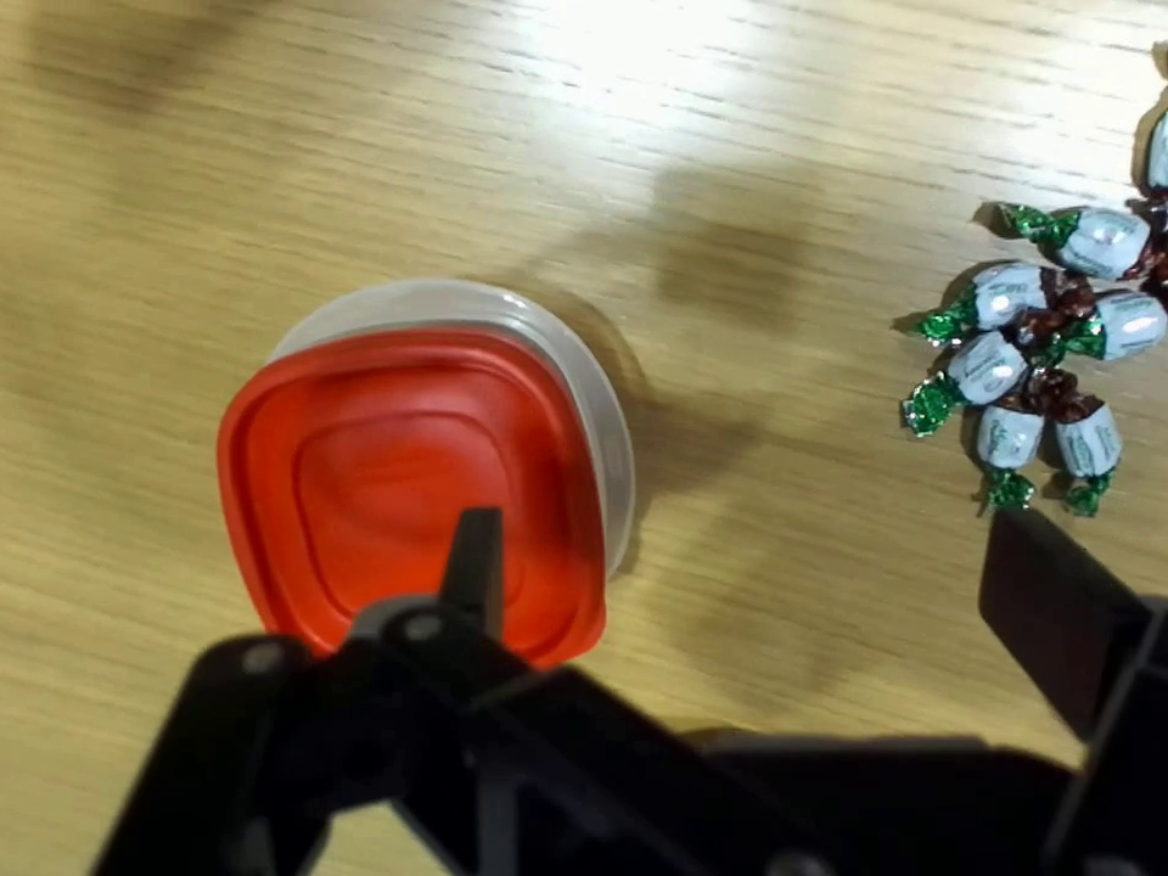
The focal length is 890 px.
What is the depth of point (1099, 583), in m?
0.128
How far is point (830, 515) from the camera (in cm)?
33.9
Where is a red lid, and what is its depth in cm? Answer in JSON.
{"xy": [391, 487], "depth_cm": 27.2}
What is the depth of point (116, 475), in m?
0.374
